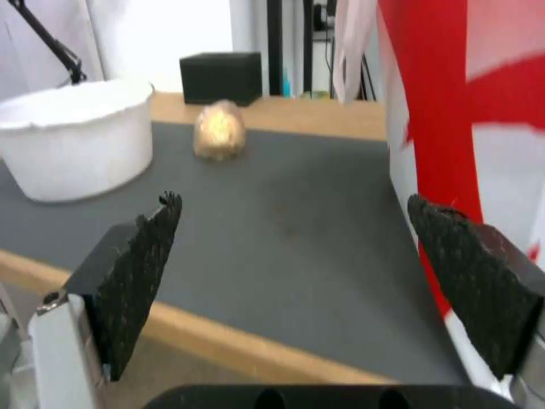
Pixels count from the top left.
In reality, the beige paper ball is 8.8 cm wide.
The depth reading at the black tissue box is 74.9 cm.
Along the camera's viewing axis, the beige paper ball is 46.7 cm out.
